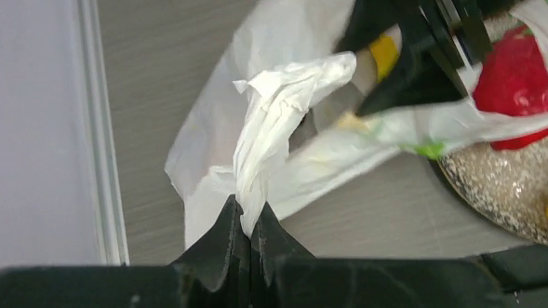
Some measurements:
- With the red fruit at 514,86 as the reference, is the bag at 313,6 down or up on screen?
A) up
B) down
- A
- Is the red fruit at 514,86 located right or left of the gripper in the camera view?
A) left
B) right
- B
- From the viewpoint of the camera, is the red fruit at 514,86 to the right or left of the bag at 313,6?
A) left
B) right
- B
